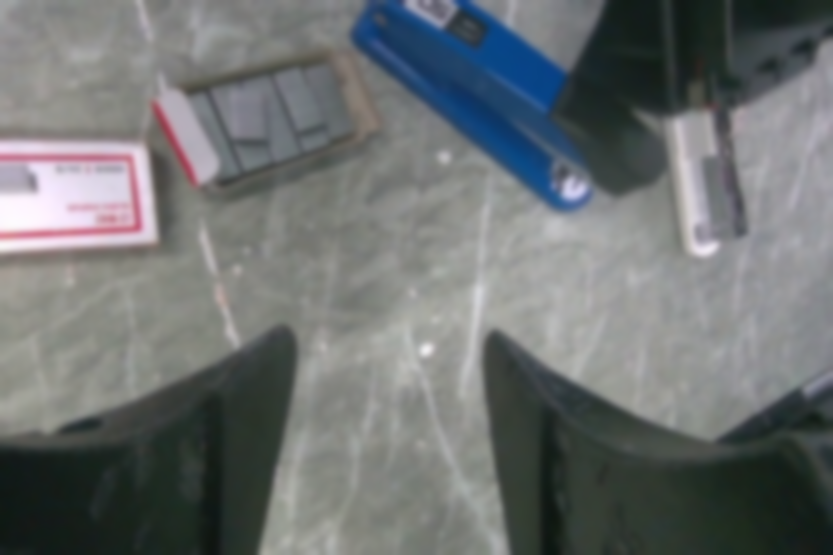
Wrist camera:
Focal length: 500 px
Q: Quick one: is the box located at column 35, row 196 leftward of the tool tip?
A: Yes
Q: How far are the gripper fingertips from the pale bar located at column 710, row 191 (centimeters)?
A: The Euclidean distance from the gripper fingertips to the pale bar located at column 710, row 191 is 25.6 centimeters.
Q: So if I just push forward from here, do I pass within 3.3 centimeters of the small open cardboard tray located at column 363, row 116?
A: Yes
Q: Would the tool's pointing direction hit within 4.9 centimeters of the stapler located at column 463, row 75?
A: Yes
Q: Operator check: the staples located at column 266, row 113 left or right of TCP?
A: Measured against the claw, the staples located at column 266, row 113 lies left.
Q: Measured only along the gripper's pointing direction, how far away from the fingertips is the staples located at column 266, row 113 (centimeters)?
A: The gripper's remaining advance to be level with the staples located at column 266, row 113 is 10.1 centimeters.
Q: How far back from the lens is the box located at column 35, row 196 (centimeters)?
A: From the lens, the box located at column 35, row 196 is about 16.4 centimeters away.
